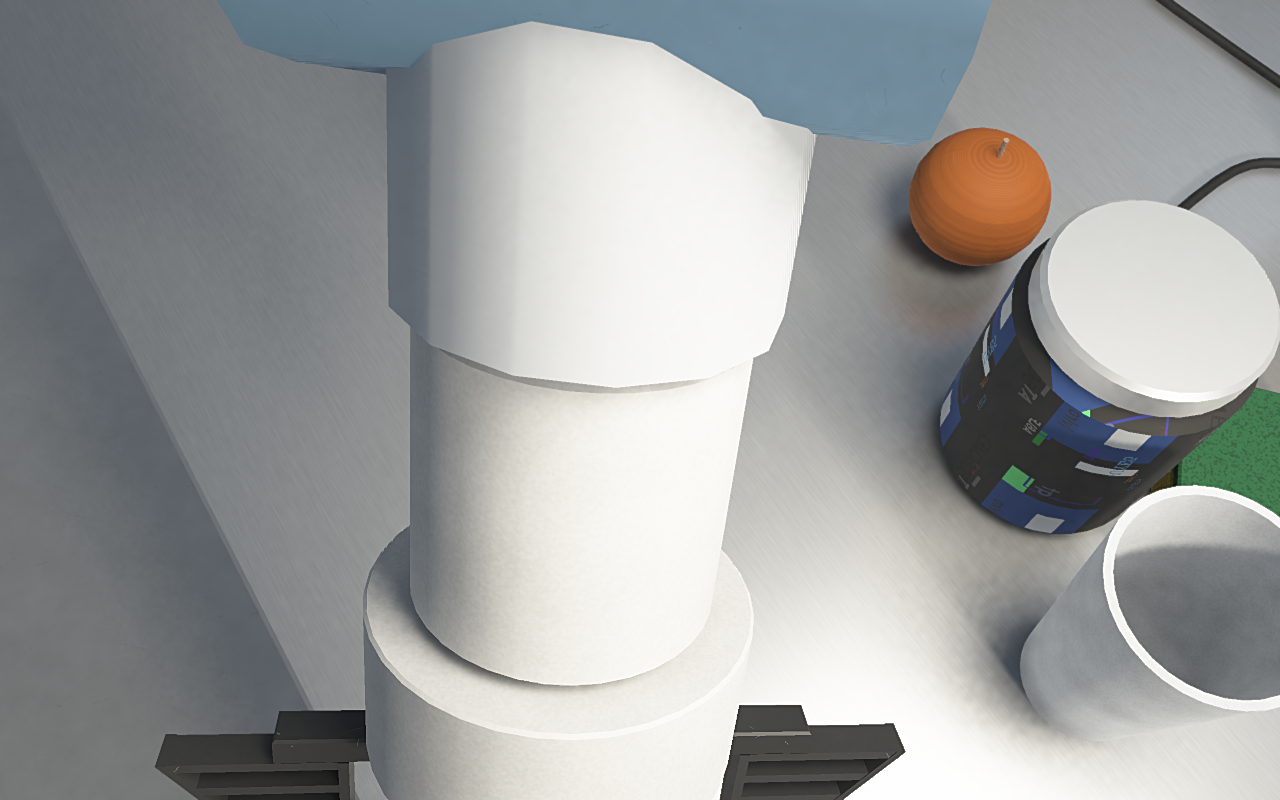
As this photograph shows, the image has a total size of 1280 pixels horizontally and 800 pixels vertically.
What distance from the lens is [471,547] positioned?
16.7 cm

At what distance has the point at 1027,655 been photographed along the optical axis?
16.31 inches

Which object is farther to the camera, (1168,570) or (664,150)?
(1168,570)

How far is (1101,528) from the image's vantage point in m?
0.452

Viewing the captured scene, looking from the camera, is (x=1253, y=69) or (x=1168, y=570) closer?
(x=1168, y=570)

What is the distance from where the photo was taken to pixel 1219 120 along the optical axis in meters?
0.555

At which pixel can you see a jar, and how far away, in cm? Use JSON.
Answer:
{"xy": [1107, 364], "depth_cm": 35.1}

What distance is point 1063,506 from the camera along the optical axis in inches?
16.52

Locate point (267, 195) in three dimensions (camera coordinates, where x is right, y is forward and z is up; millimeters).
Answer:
(-174, 516, 96)

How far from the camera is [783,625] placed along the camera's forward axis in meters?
0.429

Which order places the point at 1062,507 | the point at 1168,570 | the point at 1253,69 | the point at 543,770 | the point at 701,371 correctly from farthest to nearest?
the point at 1253,69
the point at 1062,507
the point at 1168,570
the point at 543,770
the point at 701,371

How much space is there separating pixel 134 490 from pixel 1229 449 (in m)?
1.154

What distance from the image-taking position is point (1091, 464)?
0.387 meters

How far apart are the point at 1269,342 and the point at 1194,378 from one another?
0.031m

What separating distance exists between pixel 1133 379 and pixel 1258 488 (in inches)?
4.97

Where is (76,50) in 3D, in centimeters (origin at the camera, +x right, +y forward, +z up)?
(-28.3, 55.3, 17.5)

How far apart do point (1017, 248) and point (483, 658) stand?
0.375 metres

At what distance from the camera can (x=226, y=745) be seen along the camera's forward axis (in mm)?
210
